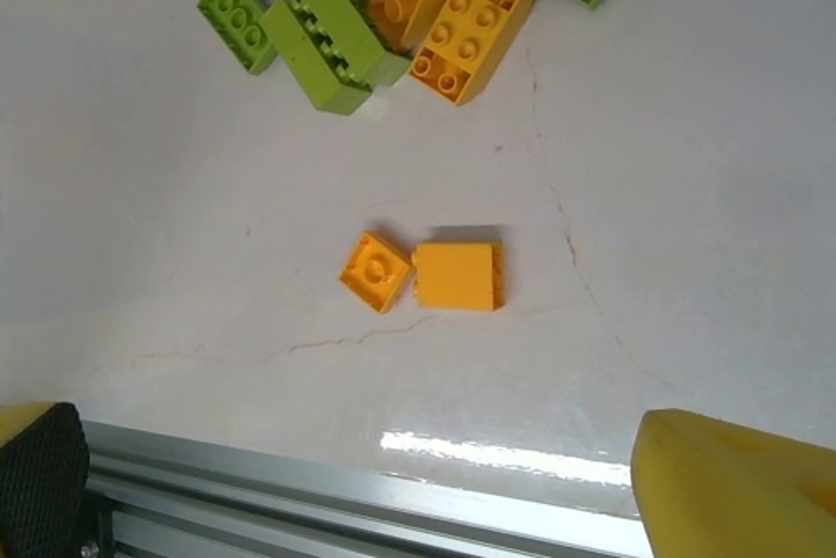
Query: Which direction would be a mistaken instruction for sliding from the orange lego @ (478, 23) over to the green brick @ (228, 4) in this image, left or right? Format: JSON
Result: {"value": "right"}
Query: If the green brick @ (228, 4) tows the orange lego @ (478, 23) behind it, which way is the pair heading in the image, right or left? Format: JSON
Result: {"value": "left"}
